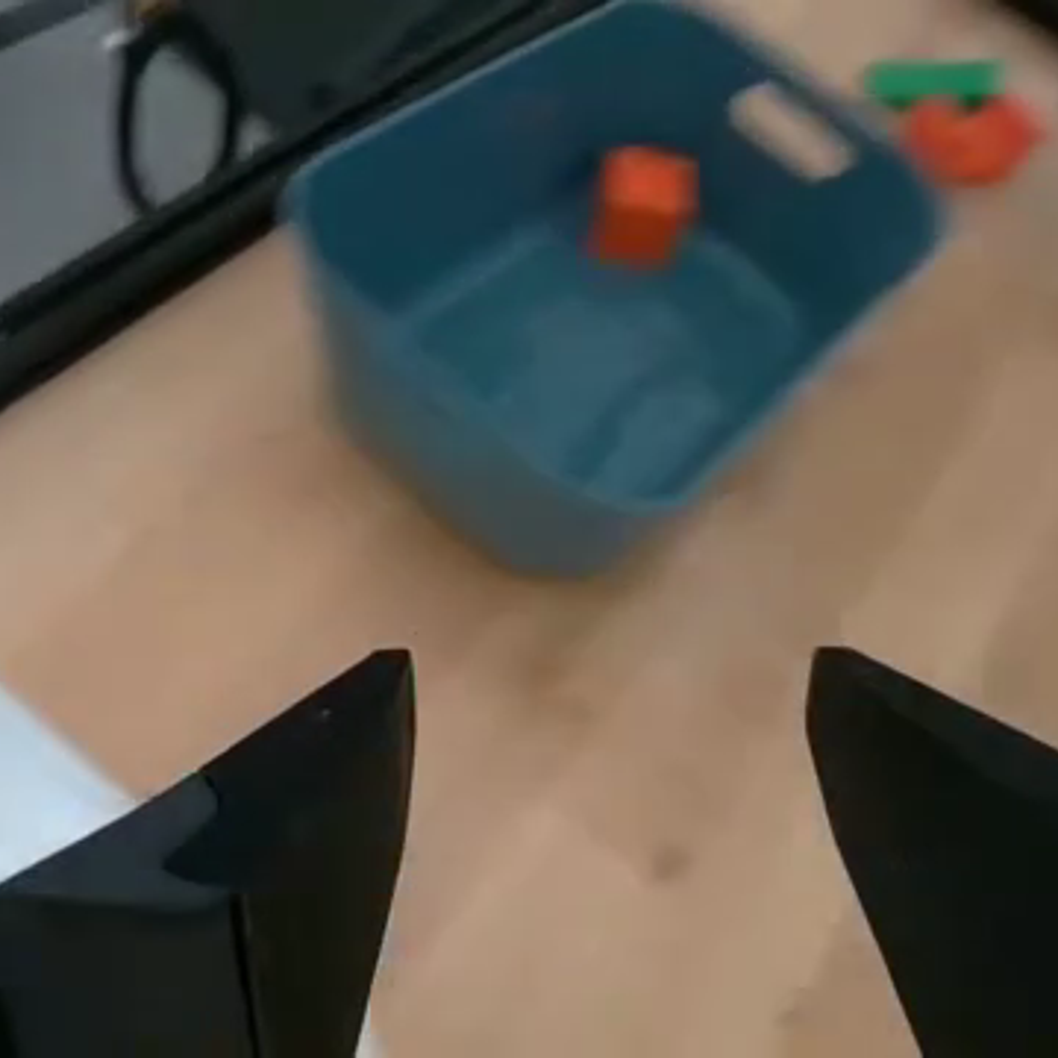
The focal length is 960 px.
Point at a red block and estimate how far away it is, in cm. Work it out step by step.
Pixel: (645, 204)
Opposite edges: (637, 266), (653, 147)
Size in pixels = √((653 - 637)² + (266 - 147)²) = 120 px
True size ≈ 4.5 cm
Depth = focal length · true size / size in pixels = 960 · 4.5 / 120 = 36.0 cm
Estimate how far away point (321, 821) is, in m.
0.072
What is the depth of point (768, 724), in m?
0.306
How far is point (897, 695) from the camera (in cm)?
9.0
